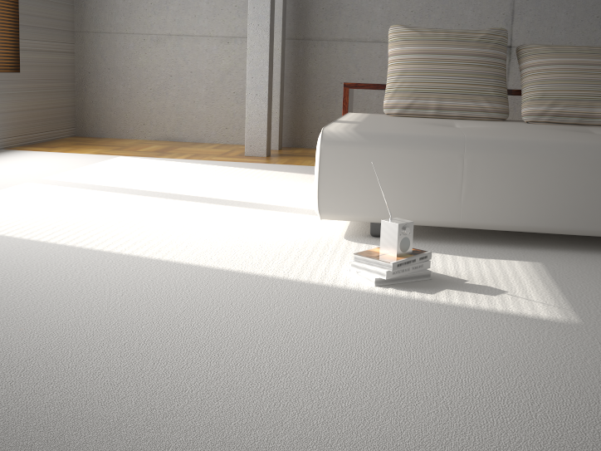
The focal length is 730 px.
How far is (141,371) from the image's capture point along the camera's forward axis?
195cm

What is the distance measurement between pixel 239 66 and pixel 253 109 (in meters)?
1.09

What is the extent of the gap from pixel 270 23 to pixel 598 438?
5273mm

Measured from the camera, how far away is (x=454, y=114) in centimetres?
453

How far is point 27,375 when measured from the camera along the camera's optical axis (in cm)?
192

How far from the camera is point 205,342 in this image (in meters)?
2.16

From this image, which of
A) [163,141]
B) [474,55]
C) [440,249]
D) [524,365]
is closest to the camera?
[524,365]

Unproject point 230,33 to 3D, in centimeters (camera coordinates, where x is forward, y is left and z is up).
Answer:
(735, 71, 194)

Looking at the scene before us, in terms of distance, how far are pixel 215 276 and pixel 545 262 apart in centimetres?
144

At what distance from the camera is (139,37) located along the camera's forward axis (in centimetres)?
750

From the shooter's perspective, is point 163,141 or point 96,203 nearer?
point 96,203

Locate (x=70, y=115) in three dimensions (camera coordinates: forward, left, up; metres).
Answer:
(7.66, 2.39, 1.15)

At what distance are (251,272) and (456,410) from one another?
129 cm

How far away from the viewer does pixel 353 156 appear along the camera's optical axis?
11.2 ft

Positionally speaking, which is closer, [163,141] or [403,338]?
[403,338]

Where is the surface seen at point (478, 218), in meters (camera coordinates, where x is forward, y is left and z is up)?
(3.38, -0.83, 0.03)

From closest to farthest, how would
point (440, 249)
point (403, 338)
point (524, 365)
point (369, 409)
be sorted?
point (369, 409) < point (524, 365) < point (403, 338) < point (440, 249)

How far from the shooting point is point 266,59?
6398mm

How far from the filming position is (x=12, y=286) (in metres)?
2.63

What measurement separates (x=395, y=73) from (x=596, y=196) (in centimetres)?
178

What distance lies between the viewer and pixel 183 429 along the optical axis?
1655mm

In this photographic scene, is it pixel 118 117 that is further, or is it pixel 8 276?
pixel 118 117

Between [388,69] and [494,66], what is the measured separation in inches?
26.6
